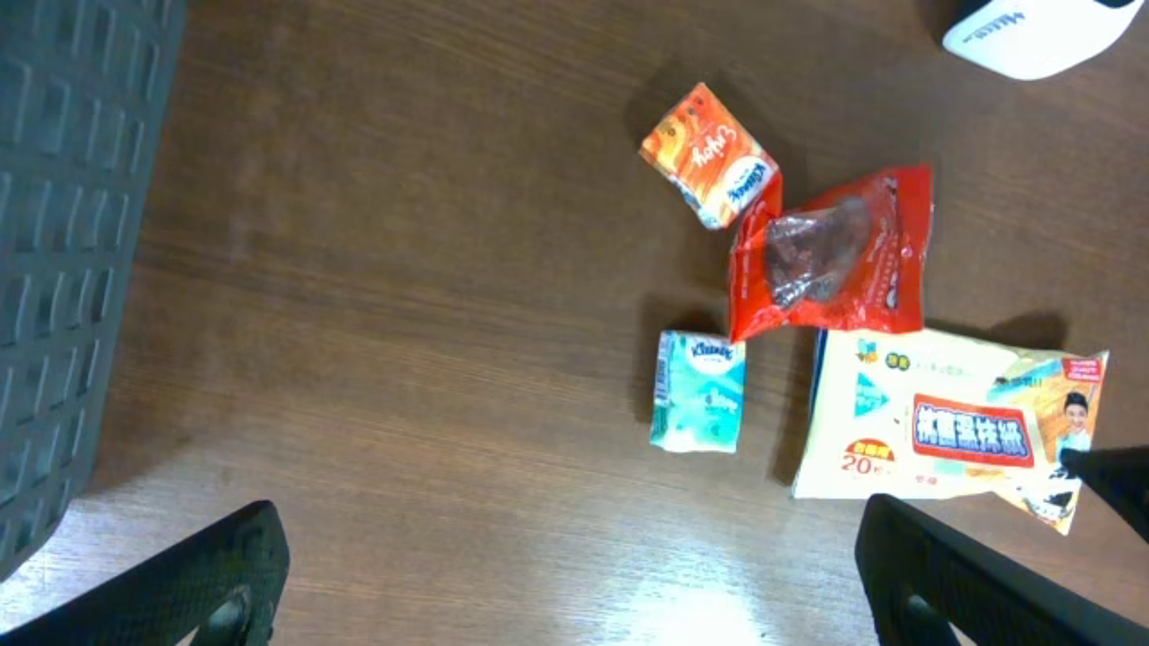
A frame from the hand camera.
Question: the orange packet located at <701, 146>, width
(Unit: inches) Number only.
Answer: 2.9

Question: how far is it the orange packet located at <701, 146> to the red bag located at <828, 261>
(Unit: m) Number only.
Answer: 0.109

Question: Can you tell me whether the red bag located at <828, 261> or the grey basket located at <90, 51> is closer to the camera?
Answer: grey basket

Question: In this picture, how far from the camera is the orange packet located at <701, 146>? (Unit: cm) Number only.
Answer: 35.3

